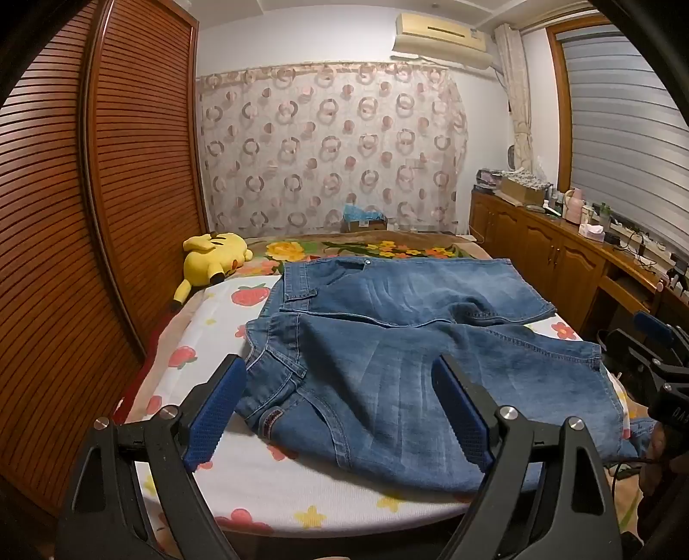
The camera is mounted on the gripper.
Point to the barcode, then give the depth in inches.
No barcode in this image
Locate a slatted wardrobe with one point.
(86, 215)
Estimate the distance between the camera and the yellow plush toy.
About 26.4in
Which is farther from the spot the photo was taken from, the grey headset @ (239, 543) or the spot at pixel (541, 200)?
Not in view
